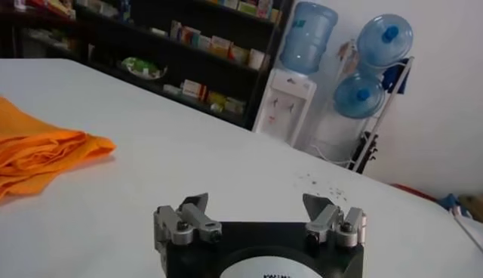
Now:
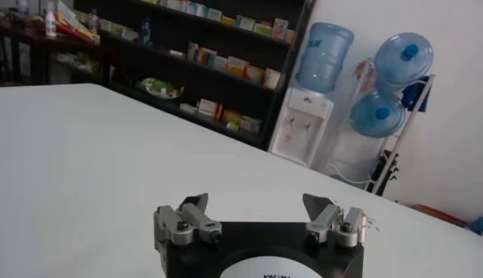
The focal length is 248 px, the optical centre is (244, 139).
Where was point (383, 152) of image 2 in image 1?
[364, 133]
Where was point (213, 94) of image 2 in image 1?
[197, 74]
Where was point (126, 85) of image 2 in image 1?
[106, 65]
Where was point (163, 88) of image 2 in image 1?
[145, 68]
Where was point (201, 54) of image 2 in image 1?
[185, 33]
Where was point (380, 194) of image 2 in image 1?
[361, 174]
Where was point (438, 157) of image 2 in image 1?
[415, 138]
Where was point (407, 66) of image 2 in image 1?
[388, 47]
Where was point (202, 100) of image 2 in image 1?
[186, 81]
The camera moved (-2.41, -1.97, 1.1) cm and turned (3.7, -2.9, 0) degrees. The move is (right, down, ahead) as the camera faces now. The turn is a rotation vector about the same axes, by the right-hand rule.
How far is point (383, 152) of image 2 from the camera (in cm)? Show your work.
Match in image 1: (364, 133)
Lens distortion: small
Without the rotation = (364, 133) rotated by (-3.7, 2.9, 0) degrees = (380, 149)
Disparity in x = 380 - 383 = -3 px, too small to triangulate
Estimated depth ≈ 173.9 cm
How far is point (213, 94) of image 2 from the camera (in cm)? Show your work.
Match in image 1: (197, 74)
Lens distortion: small
Without the rotation = (197, 74) rotated by (-3.7, 2.9, 0) degrees = (210, 91)
Disparity in x = 210 - 213 = -3 px, too small to triangulate
Estimated depth ≈ 207.6 cm
